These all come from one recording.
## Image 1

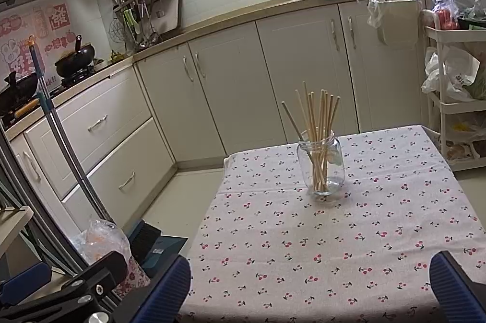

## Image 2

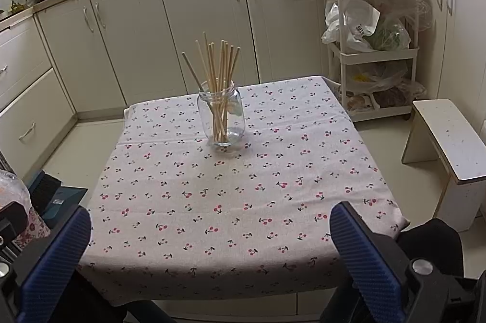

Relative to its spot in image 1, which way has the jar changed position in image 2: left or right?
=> left
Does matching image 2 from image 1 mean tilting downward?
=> yes
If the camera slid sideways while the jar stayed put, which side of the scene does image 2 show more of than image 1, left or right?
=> right
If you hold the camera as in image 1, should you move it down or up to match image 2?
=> down
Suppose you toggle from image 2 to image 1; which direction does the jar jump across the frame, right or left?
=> right
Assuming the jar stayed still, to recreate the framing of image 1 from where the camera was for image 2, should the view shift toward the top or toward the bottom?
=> toward the top
